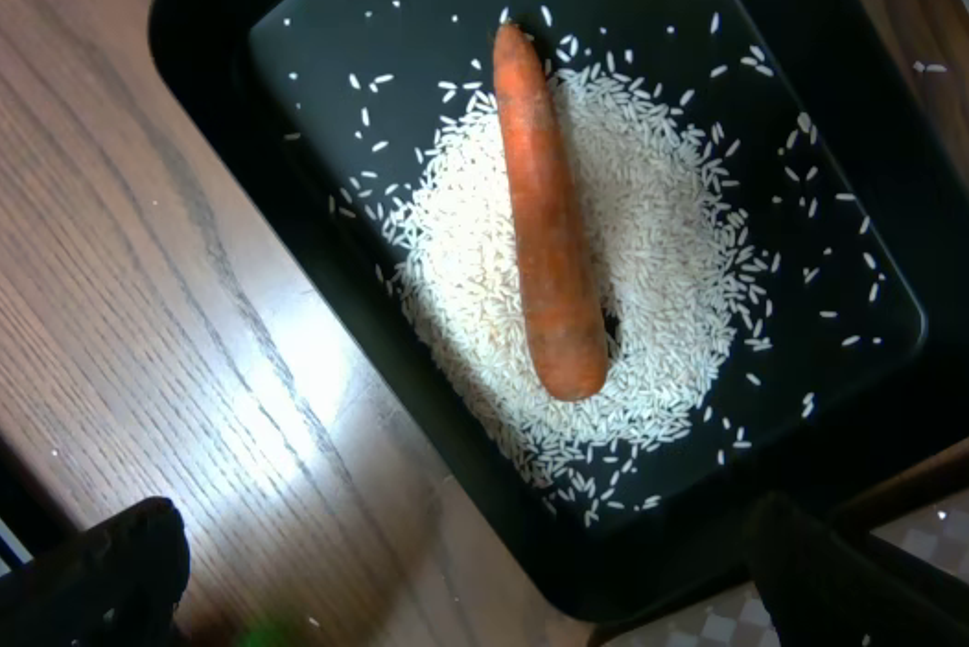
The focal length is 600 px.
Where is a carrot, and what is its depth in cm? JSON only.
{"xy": [560, 299], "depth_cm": 21.0}
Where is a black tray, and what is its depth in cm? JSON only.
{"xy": [949, 371], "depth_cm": 21.7}
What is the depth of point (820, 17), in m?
0.185
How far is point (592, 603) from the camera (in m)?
0.223
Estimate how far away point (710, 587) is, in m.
0.255
